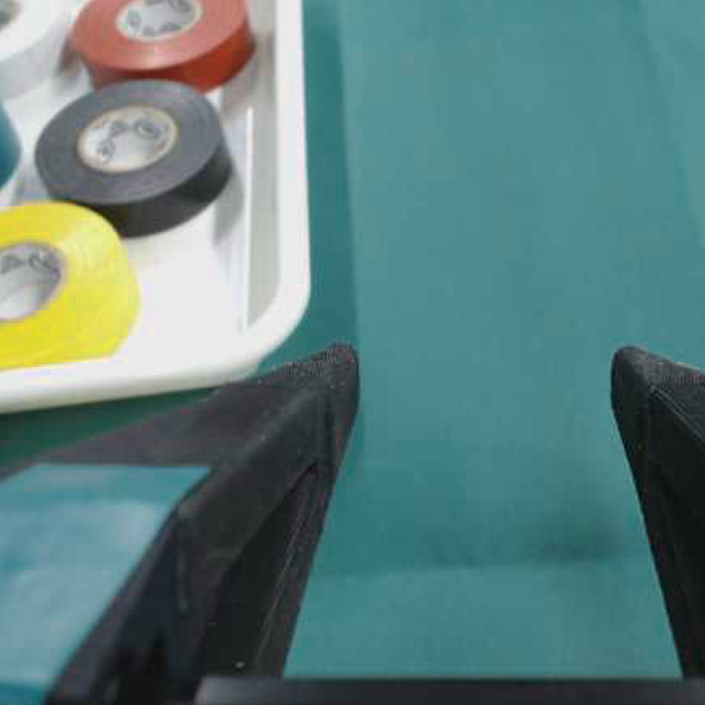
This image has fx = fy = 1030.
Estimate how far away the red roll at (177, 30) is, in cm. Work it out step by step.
Actual size ≈ 7.5 cm
Edges: (73, 30), (250, 30)
Apparent size = 250 - 73 = 177 px
Depth = focal length × actual size / apparent size = 1030 × 7.5 / 177 = 43.6 cm
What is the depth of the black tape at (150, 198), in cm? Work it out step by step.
Actual size ≈ 6.8 cm
Edges: (47, 188), (221, 130)
Apparent size = √((221 - 47)² + (188 - 130)²) = 183 px
Depth = focal length × actual size / apparent size = 1030 × 6.8 / 183 = 38.3 cm
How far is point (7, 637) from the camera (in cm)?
9.0
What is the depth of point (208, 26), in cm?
43.9
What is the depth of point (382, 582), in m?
0.299
